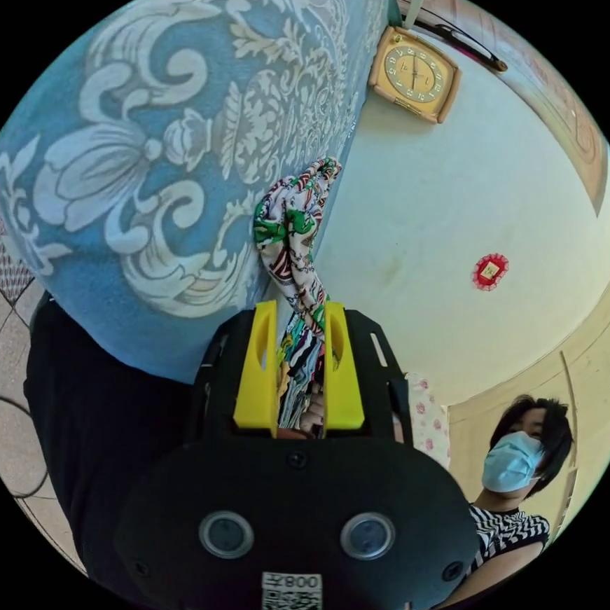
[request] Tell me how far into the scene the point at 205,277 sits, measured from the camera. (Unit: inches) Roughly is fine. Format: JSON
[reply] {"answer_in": 5}
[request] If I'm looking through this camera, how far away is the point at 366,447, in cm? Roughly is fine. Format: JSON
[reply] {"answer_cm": 5}
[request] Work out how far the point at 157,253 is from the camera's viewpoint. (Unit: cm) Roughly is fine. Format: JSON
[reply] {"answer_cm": 7}
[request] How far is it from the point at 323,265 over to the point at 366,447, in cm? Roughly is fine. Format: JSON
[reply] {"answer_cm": 154}
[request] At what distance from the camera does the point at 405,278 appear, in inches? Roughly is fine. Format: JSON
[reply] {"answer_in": 56}
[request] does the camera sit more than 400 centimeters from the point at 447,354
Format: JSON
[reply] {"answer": false}
